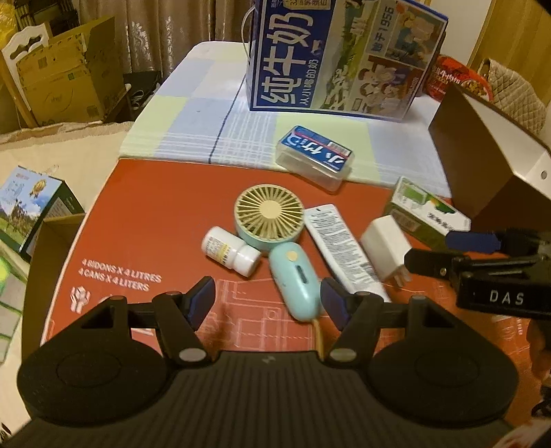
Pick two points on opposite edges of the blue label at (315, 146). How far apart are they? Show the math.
Real size ≈ 7.5 cm
Endpoints: (288, 132), (345, 162)
Apparent size = √((345 − 288)² + (162 − 132)²) = 64 px
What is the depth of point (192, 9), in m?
1.021
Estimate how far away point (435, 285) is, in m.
0.234
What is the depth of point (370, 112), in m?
0.381
